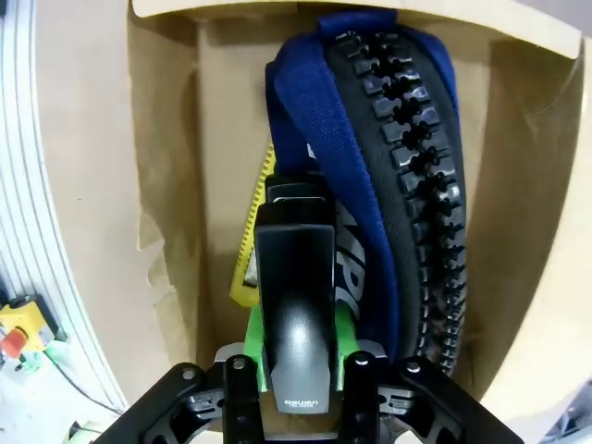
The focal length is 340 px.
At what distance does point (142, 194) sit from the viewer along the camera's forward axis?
12.3 centimetres

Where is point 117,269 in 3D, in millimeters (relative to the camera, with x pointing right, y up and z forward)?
(-138, -32, 233)

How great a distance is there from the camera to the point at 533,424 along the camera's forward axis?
331mm

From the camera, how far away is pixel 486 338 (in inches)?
7.06

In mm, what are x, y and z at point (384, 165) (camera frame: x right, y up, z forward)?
(27, 20, 101)

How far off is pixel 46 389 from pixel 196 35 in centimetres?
58.4

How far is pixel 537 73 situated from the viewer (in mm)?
123

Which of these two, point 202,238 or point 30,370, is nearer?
point 202,238

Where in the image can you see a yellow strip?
(247, 249)

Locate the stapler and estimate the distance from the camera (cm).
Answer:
[295,277], 11.2 cm

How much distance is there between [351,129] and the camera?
10.0 cm

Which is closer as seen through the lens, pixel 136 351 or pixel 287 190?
pixel 287 190

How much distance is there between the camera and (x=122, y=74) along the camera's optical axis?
6.92 inches

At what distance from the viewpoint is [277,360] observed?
121 mm

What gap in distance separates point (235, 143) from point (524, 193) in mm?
166

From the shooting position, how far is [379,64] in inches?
3.78

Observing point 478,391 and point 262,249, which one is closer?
point 262,249

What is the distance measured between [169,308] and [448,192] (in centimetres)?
13.4
